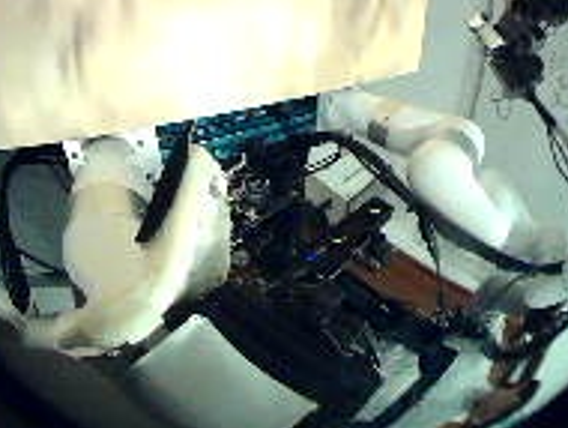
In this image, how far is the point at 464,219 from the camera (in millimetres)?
274

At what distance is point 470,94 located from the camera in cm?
72.9

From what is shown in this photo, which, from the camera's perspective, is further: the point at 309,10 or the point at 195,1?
the point at 309,10

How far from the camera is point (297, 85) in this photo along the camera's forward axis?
331 mm

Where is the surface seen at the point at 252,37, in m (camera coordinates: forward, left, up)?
(0.232, 0.047, 0.220)

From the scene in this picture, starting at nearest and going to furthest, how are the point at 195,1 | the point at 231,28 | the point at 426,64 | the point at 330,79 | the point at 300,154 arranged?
the point at 195,1, the point at 231,28, the point at 330,79, the point at 300,154, the point at 426,64

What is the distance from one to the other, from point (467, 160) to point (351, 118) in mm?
244

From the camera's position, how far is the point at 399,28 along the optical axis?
1.282 ft

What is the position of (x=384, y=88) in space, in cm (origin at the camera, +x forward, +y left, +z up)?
(102.2, -55.2, 61.3)

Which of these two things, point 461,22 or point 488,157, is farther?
point 488,157

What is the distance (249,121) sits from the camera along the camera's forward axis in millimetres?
393

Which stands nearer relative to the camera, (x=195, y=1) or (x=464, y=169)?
(x=195, y=1)

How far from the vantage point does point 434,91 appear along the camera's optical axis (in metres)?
0.837

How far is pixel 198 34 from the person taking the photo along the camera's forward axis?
196mm

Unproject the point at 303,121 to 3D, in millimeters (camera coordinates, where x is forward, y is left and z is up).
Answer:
(470, -42, 195)

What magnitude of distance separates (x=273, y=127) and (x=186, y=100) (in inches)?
8.42

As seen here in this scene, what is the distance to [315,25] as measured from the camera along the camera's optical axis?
26.6 centimetres

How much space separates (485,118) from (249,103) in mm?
1100

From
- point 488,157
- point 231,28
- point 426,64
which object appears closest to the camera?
point 231,28

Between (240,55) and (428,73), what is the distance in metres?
1.006

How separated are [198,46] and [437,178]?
355mm

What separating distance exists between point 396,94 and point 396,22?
71.0cm

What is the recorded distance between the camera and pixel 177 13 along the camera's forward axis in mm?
167
